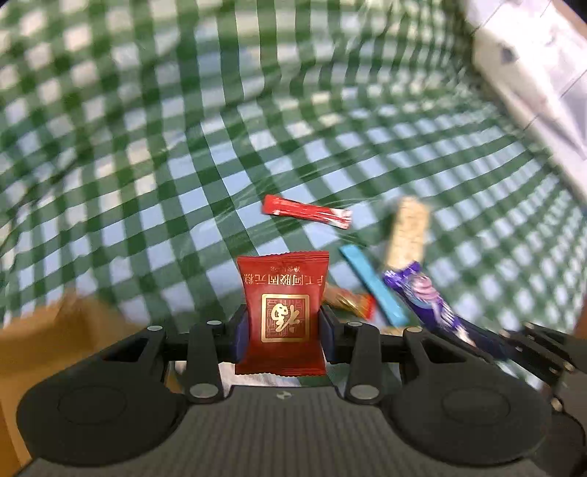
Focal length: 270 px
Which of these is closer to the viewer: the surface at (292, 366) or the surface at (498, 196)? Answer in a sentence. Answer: Depth-wise, of the surface at (292, 366) and the surface at (498, 196), the nearer is the surface at (292, 366).
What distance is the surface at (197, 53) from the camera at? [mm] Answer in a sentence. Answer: The camera sees the surface at (197, 53) at a depth of 294mm.
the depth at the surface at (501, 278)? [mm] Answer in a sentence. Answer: Looking through the camera, the surface at (501, 278) is about 298mm away.
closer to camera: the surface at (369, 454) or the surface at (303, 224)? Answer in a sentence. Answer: Of the surface at (369, 454) and the surface at (303, 224), the lower depth value goes to the surface at (369, 454).
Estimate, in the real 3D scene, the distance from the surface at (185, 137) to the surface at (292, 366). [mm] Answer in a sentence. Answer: The straight-line distance between the surface at (185, 137) and the surface at (292, 366) is 343mm.
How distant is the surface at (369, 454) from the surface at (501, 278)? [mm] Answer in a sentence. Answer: The surface at (501, 278) and the surface at (369, 454) are 391mm apart.
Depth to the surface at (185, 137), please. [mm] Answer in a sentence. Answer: From where the picture was taken, the surface at (185, 137) is about 353mm away.
